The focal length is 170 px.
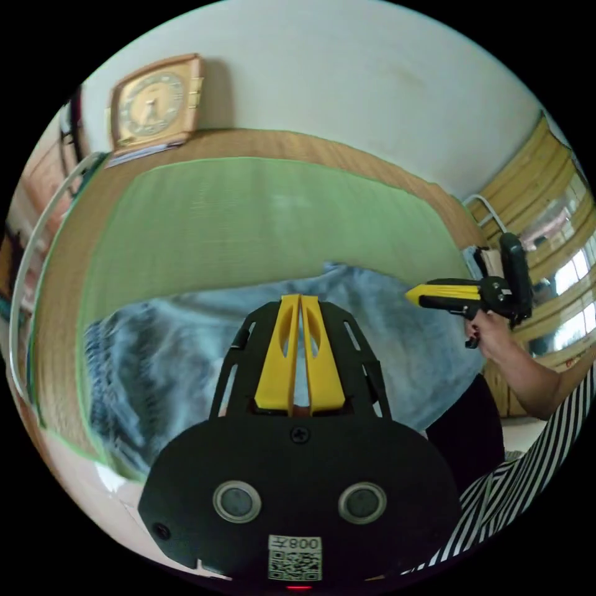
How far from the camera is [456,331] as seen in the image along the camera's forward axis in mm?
399

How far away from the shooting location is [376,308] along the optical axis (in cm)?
36.8

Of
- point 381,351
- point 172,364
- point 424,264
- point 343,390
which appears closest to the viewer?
point 343,390

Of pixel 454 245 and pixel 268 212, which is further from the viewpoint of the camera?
pixel 454 245

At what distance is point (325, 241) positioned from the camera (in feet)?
1.308

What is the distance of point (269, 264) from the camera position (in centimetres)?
34.2

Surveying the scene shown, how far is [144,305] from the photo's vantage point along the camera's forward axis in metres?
0.227

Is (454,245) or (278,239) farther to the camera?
(454,245)

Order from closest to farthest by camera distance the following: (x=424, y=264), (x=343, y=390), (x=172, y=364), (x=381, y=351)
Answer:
(x=343, y=390)
(x=172, y=364)
(x=381, y=351)
(x=424, y=264)

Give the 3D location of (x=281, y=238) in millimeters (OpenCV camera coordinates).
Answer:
(-43, -148, 370)

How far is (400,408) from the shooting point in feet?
0.976

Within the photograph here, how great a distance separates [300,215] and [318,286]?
20.1 cm

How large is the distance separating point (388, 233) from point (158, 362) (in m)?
0.655

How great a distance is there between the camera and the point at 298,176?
468mm

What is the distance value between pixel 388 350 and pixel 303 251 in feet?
0.922

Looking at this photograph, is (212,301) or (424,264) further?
(424,264)

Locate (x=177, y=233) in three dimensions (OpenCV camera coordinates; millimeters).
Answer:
(-281, -163, 318)

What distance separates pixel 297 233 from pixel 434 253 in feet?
1.788

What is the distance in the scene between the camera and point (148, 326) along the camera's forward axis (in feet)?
0.724

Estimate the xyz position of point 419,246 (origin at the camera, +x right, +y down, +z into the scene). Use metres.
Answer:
(0.424, -0.210, 0.520)

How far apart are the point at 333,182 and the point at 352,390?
2.075 feet

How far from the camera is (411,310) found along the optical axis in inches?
15.37

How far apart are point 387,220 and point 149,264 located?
2.241ft
